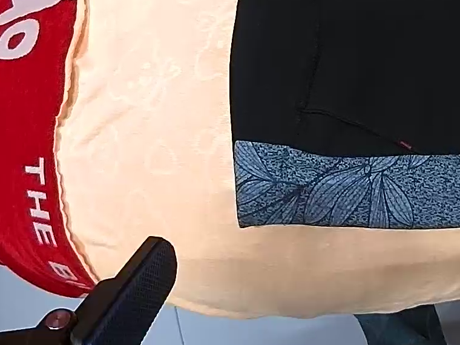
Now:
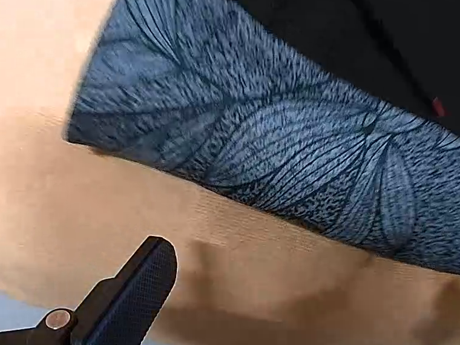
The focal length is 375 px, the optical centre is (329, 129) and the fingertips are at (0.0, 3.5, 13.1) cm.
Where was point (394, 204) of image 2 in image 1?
[396, 204]
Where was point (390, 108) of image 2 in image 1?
[376, 159]
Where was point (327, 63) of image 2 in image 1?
[334, 153]
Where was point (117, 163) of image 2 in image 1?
[267, 228]
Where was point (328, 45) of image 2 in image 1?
[331, 139]
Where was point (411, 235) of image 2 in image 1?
[413, 216]
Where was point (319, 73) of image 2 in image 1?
[333, 160]
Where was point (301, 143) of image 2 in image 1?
[339, 193]
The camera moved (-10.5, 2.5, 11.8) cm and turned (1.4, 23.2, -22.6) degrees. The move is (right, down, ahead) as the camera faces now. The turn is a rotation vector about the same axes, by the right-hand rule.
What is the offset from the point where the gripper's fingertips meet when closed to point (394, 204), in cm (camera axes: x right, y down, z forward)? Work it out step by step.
Same point in image 1: (396, 204)
Lens distortion: small
Corrected for the turn = (396, 204) rotated by (-1.4, -23.2, 22.6) degrees = (208, 206)
Parallax in x = 208 − 394 = -186 px
Pixels from centre = 208 − 329 = -121 px
Depth = (focal length × move right − pixels from centre × move ahead) ÷ parallax = (375 × (-10.5) − (-121) × 11.8) ÷ (-186) = (-3937.5 − (-1427.8)) ÷ (-186) = -2509.7 ÷ (-186) = 13.5 cm
Right of the camera = (x − centre x) × depth ÷ focal length = (394 − 329) × 13.5 ÷ 375 = 2.3 cm
Down from the camera = (y − centre y) × depth ÷ focal length = (204 − 129) × 13.5 ÷ 375 = 2.7 cm
From the fingertips = (right, down, depth) − fingertips = (2.3, 2.7, 13.5) − (0.0, 3.5, 13.1) = (2.3, -0.8, 0.4) cm
If I closed now, would that point be between the fingertips? maybe
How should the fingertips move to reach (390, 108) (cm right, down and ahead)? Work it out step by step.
Same point in image 1: (376, 159)
Lens distortion: small
Corrected for the turn = (376, 159) rotated by (-1.4, -23.2, 22.6) degrees = (207, 155)
Parallax in x = 207 − 390 = -183 px
Pixels from centre = 207 − 329 = -122 px
Depth = (focal length × move right − pixels from centre × move ahead) ÷ parallax = (375 × (-10.5) − (-122) × 11.8) ÷ (-183) = (-3937.5 − (-1439.6)) ÷ (-183) = -2497.9 ÷ (-183) = 13.6 cm
Right of the camera = (x − centre x) × depth ÷ focal length = (390 − 329) × 13.6 ÷ 375 = 2.2 cm
Down from the camera = (y − centre y) × depth ÷ focal length = (108 − 129) × 13.6 ÷ 375 = -0.8 cm
From the fingertips = (right, down, depth) − fingertips = (2.2, -0.8, 13.6) − (0.0, 3.5, 13.1) = (2.2, -4.3, 0.5) cm
If I closed now, would that point be between the fingertips? no
